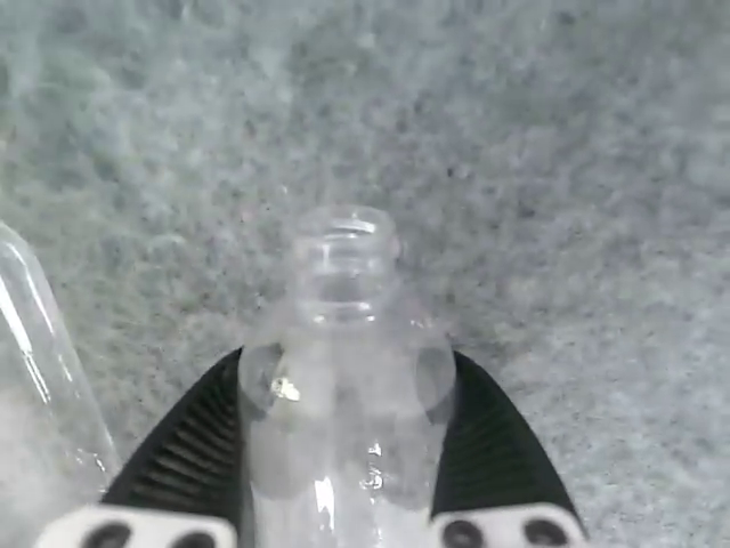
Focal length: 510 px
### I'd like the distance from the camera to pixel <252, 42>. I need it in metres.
0.108 metres

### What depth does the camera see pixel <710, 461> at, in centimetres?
15.3 centimetres

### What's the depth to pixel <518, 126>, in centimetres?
11.4 centimetres

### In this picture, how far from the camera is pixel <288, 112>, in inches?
4.5 inches

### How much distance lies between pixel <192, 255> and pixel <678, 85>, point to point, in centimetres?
11.7 centimetres

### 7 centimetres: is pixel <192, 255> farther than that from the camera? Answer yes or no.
Yes

